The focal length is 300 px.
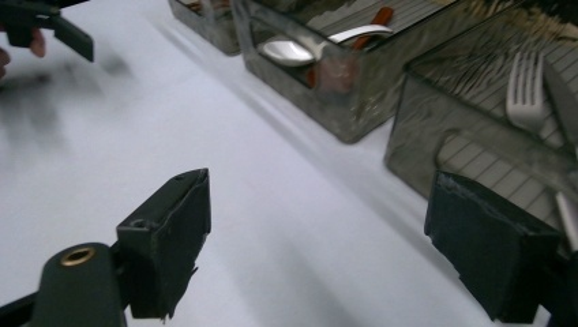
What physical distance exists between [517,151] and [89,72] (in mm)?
386

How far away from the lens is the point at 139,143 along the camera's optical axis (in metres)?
0.244

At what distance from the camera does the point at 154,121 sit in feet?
0.853

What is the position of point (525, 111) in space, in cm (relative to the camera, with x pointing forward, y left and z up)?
(22.1, -17.8, 3.9)

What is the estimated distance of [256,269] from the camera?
0.168m

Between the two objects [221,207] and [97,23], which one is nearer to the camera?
[221,207]

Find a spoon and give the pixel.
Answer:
(300, 47)

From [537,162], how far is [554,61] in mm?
220

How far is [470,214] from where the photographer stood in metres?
0.076

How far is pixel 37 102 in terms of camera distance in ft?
0.974

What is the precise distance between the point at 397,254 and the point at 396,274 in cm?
1.2

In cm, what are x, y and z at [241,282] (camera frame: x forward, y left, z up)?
(16.4, 2.6, -6.6)

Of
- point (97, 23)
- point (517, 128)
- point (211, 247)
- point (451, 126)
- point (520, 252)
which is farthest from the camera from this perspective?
point (97, 23)

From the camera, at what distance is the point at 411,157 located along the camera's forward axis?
0.579 feet

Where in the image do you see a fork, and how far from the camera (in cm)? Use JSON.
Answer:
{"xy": [528, 93], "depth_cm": 23.2}

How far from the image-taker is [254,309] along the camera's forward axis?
155 mm

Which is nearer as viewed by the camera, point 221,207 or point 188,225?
point 188,225

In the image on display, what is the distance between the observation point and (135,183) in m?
0.217

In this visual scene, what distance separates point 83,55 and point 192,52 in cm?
10.4
